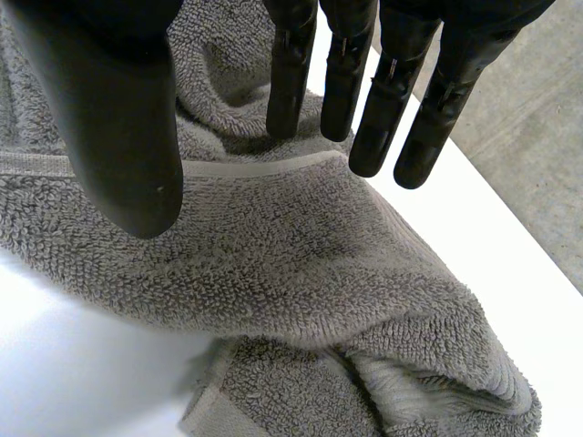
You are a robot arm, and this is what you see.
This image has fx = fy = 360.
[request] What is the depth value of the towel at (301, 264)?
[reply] Around 6.5 inches
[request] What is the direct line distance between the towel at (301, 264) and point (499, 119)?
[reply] Around 24.0 inches
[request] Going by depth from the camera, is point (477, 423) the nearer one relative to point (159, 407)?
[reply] No
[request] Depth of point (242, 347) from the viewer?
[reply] Around 6.7 inches
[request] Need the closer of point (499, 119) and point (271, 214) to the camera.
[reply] Point (271, 214)
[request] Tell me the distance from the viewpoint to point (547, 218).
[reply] Around 22.8 inches
